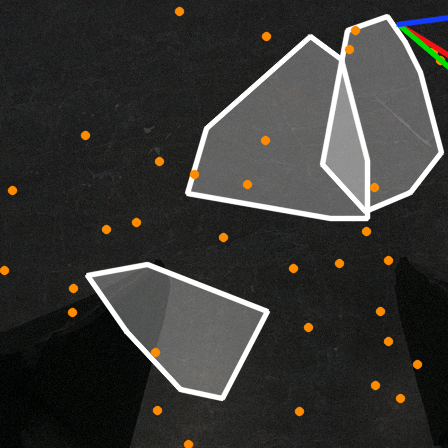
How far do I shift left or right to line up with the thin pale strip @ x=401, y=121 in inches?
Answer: right: 4.0 inches
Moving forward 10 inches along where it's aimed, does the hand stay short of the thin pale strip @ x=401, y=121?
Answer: no
